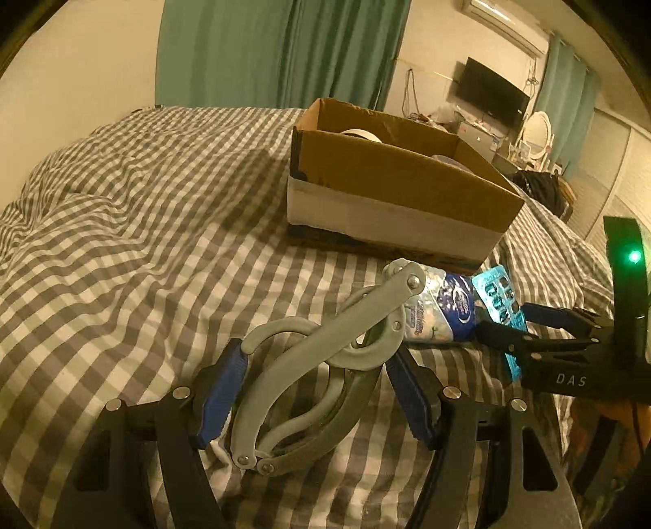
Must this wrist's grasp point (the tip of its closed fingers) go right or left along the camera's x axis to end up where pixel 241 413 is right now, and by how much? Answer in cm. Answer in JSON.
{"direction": "left", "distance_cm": 3.3}

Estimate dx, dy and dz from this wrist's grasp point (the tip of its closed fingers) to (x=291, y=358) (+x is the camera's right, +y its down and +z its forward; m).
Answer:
(-0.010, -0.002, -0.032)

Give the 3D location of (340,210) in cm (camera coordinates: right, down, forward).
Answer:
(2.0, -5.5, 19.7)

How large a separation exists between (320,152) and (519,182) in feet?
4.924

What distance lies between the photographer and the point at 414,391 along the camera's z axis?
79mm

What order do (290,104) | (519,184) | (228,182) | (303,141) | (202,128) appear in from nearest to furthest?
(303,141)
(228,182)
(202,128)
(519,184)
(290,104)

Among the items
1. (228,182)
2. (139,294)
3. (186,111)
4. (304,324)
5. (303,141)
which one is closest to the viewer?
(304,324)

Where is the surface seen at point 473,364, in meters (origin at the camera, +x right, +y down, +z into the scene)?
(0.114, 0.063, 0.148)

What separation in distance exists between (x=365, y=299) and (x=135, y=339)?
119mm

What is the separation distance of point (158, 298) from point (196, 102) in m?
1.083

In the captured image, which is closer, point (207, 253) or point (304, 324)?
point (304, 324)

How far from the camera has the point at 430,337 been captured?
0.143 m

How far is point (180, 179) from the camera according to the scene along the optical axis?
10.01 inches

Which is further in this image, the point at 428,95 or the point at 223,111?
the point at 428,95

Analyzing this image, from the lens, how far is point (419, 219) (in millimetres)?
195

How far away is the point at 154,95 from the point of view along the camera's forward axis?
0.496 metres

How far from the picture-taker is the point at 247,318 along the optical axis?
0.155 meters

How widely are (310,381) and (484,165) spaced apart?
302mm

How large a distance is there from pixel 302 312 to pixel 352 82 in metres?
2.347

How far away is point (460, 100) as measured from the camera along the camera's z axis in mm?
1483

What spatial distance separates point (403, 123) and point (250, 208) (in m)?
0.244

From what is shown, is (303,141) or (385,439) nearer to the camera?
(385,439)

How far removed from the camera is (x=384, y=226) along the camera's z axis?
20.4 cm

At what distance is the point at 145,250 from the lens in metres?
0.195

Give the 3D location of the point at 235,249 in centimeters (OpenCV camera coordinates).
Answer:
(-6.4, -2.3, 19.1)

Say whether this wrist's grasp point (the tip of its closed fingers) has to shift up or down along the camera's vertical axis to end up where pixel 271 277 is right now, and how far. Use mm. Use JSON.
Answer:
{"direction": "up", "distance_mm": 36}

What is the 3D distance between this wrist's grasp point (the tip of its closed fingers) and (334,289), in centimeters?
7.3
